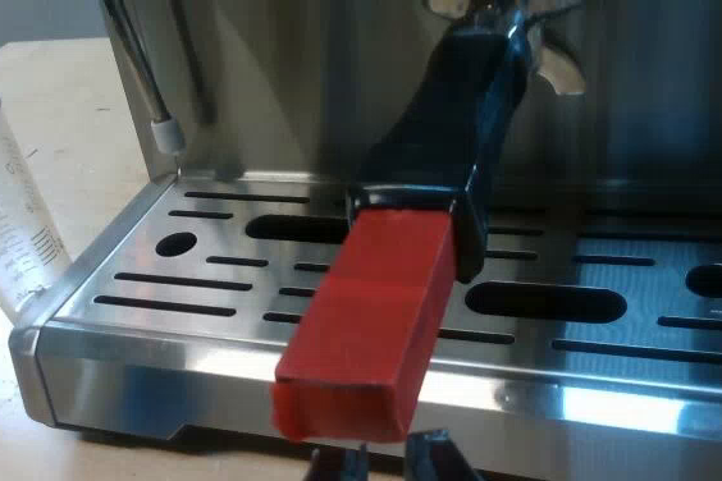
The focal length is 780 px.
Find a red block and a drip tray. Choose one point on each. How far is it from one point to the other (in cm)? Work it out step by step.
Red block: pixel (351, 370), depth ~ 12.5 cm
Drip tray: pixel (601, 363), depth ~ 25.5 cm
Gap in the image plane ~ 7.8 cm
Depth gap = 25.5 - 12.5 = 13.0 cm
Distance = sqrt(gap in the image plane**2 + depth gap**2) = sqrt(7.8**2 + 13.0**2) = 15.2 cm
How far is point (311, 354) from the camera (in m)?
0.13
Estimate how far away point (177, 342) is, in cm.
30.1
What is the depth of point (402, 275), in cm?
14.0
